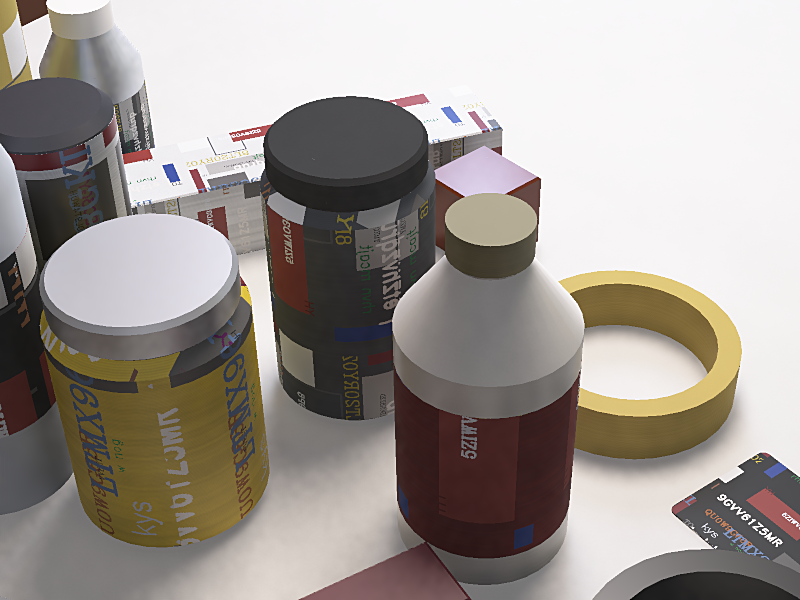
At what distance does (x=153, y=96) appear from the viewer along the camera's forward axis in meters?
0.791

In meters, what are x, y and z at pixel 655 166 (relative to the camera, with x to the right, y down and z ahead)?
(0.136, -0.071, 0.724)

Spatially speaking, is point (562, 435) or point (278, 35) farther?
point (278, 35)

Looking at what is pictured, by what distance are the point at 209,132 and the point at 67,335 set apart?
31.4 cm

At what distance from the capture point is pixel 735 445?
0.561 meters

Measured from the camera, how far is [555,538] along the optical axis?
0.510 meters

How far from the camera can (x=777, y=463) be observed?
552 millimetres

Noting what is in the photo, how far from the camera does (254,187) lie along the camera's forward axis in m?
0.649

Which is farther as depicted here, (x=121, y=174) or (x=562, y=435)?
(x=121, y=174)

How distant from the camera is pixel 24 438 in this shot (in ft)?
1.711

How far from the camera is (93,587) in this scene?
50.9 cm

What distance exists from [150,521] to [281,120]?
161 millimetres

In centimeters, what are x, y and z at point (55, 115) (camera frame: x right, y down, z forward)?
(-13.1, -7.0, 51.7)

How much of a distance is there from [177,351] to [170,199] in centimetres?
18.7

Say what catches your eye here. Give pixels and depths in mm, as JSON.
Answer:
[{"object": "bottle", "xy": [486, 397], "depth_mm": 447}]

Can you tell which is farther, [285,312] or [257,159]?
[257,159]

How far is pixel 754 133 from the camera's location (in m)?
0.748

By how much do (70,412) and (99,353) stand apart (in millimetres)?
38
